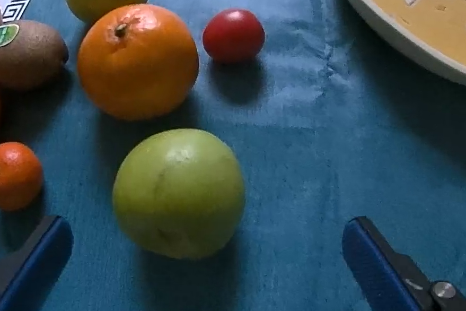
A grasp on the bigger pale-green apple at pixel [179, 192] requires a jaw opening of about 5.0 centimeters.
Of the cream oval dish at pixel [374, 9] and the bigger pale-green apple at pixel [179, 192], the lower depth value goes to the bigger pale-green apple.
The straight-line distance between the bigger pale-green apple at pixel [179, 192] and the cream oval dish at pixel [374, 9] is 13.4 centimeters.
